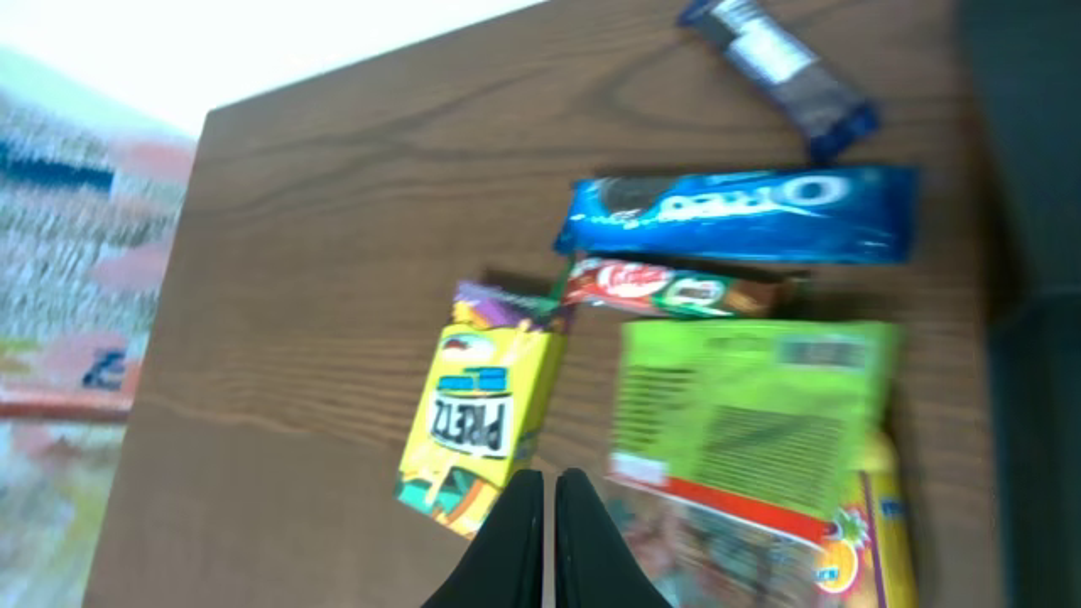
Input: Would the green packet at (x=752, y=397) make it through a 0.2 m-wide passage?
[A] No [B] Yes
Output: B
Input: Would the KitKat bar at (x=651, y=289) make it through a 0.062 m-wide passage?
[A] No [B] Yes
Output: B
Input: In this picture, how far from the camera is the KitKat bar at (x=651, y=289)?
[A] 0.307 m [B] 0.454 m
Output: A
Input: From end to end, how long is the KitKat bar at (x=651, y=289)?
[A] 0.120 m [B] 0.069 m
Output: A
